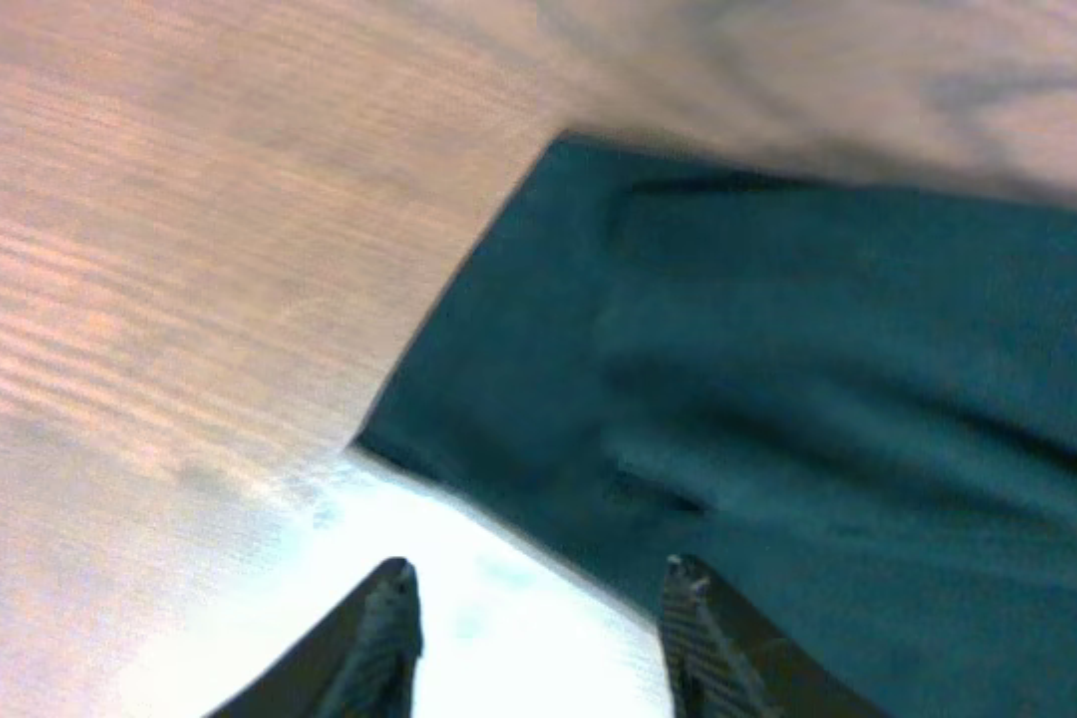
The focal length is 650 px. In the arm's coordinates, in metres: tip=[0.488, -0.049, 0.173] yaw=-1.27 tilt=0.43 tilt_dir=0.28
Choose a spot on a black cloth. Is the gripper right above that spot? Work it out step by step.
Black cloth: pixel (818, 385)
Going straight down, the gripper lands at: (535, 430)
Gap right in the picture ≈ 0.117 m
Gap up in the picture ≈ 0.020 m
Picture right, in the arm's axes = (cos(yaw), sin(yaw)) = (cos(-1.27), sin(-1.27)) = (0.296, -0.955)
Picture up, in the arm's axes = (-sin(yaw), cos(yaw)) = (0.955, 0.296)
Move = gap right * picture right + gap up * picture up = 0.117 * (0.296, -0.955) + 0.020 * (0.955, 0.296) = (0.054, -0.106) m
Goal = tip + move = (0.488, -0.049) + (0.054, -0.106) = (0.542, -0.155) m
Length of the move = sqrt(0.054^2 + (-0.106)^2) = 0.119 m
Lined up (within 0.02 m)? 0.119 >= 0.02, so no
